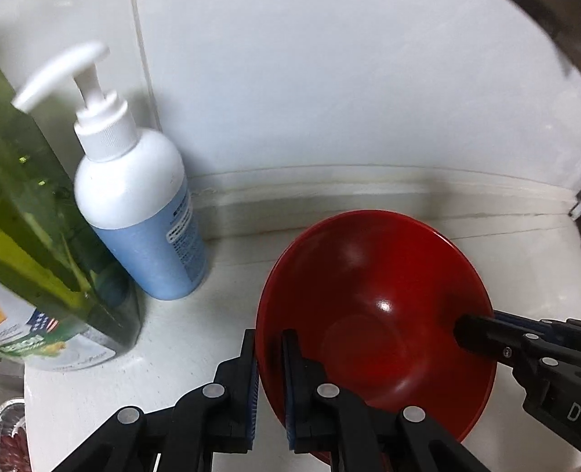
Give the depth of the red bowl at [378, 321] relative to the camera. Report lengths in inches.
around 5.8 in
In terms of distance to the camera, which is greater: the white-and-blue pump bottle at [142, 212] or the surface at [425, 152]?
the surface at [425, 152]
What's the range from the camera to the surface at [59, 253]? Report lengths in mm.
around 88 mm
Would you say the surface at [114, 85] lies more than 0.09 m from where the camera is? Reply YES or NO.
YES
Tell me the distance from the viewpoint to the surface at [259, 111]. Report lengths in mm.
around 154 mm
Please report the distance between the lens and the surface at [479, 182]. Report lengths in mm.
around 247 mm
